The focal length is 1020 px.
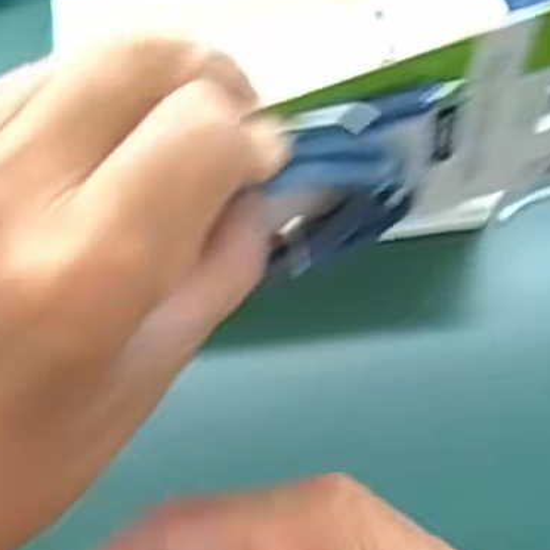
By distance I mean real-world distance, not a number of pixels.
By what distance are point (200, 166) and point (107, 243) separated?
2.4 centimetres

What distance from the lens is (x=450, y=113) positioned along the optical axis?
0.280 m

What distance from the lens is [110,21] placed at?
40.9 cm

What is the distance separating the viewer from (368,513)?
0.828 ft

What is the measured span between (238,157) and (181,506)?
0.099 meters

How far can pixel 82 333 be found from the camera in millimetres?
189

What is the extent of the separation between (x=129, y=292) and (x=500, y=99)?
0.137m

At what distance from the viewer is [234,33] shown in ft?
1.348

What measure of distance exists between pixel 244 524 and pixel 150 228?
9.6 cm

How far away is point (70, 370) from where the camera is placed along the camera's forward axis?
7.62 inches

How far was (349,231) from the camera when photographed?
0.303 meters

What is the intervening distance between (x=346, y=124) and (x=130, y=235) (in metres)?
0.081

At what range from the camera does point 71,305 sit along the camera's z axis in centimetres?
18.4

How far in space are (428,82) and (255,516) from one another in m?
0.115

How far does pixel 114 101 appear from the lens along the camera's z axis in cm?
20.5

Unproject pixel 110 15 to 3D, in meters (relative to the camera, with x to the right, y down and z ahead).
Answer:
(-0.067, -0.106, 0.410)

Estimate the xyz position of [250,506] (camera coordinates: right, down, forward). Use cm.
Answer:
(-0.6, 5.7, 25.5)

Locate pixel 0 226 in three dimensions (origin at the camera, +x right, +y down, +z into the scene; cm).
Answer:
(-5.1, -0.9, 18.7)
